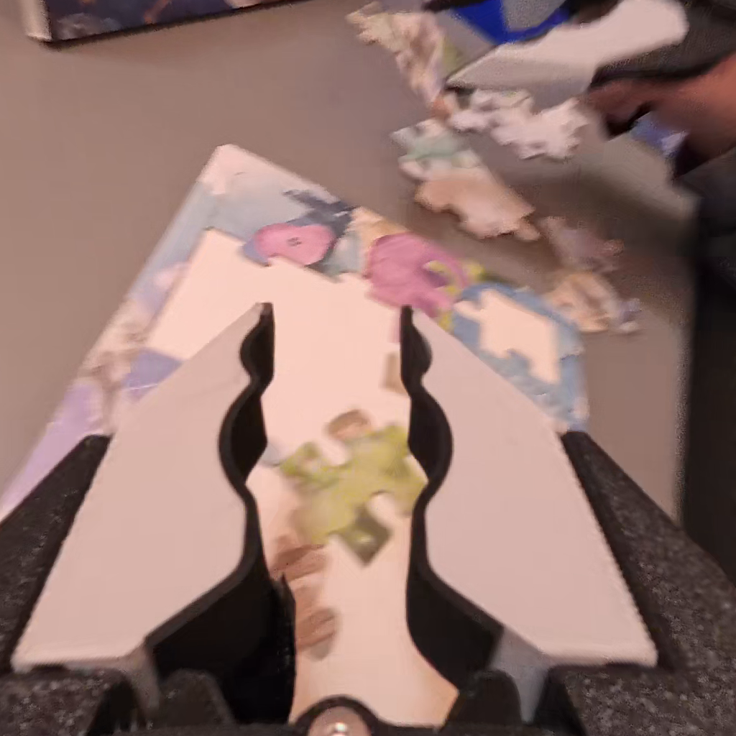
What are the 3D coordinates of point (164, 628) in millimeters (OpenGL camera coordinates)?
(-23, -29, -64)

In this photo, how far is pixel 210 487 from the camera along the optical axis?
0.269 feet

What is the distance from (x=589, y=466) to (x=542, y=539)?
0.058ft

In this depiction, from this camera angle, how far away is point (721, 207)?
1.191 feet

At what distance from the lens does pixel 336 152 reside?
0.325 m

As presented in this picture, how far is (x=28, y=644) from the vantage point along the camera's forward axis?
62mm

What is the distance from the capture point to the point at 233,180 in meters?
0.278

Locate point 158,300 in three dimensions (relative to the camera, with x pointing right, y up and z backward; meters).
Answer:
(-0.082, 0.026, -0.223)

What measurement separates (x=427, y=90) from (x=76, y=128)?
0.806 feet

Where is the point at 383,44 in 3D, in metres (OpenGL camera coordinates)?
(0.010, 0.233, -0.420)

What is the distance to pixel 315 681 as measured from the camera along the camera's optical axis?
175 mm

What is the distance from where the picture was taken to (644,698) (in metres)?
0.060

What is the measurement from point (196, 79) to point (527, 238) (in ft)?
0.694

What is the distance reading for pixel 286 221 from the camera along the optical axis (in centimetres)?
27.7

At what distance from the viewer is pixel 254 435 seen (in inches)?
4.21
